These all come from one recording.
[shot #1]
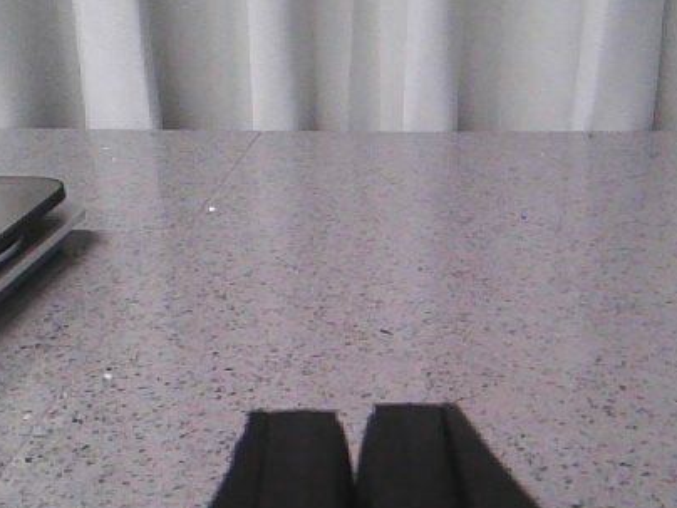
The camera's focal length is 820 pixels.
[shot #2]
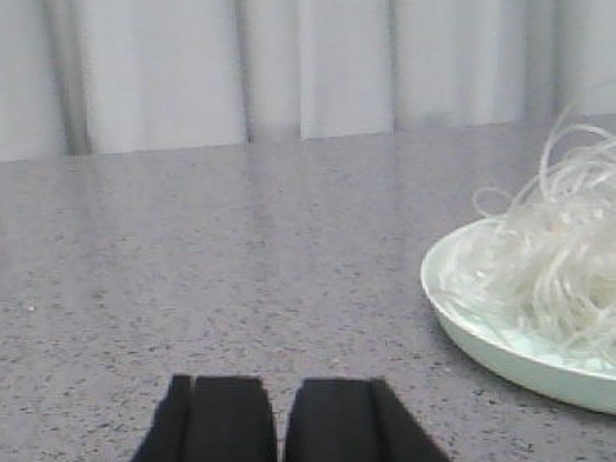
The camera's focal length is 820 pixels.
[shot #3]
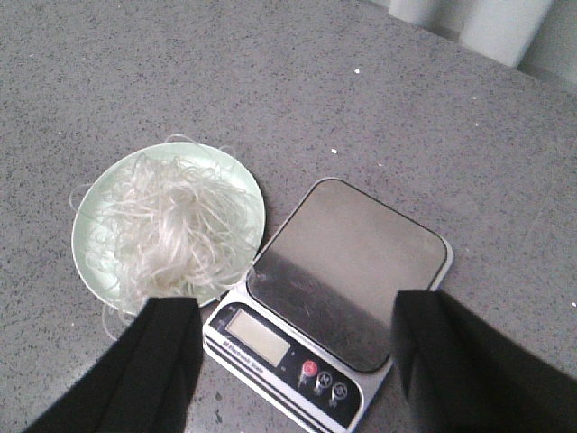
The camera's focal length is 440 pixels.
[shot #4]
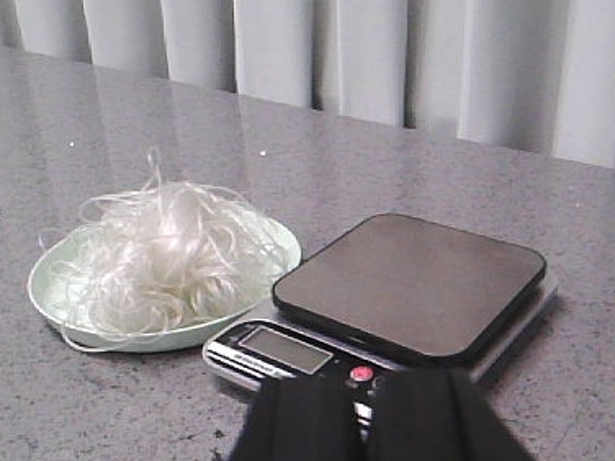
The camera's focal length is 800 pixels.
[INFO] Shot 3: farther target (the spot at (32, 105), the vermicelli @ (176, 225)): the spot at (32, 105)
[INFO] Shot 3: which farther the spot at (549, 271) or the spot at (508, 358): the spot at (549, 271)
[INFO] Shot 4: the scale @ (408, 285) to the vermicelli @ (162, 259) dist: 0.153 m
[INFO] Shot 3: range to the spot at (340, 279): 0.384 m
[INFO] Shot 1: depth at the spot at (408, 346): 0.355 m
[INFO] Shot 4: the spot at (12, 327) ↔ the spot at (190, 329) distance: 0.133 m
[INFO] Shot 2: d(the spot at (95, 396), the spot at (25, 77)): 0.450 m
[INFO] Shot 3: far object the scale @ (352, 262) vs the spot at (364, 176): the spot at (364, 176)
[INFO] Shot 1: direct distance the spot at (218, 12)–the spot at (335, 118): 0.134 m
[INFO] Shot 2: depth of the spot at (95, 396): 0.316 m
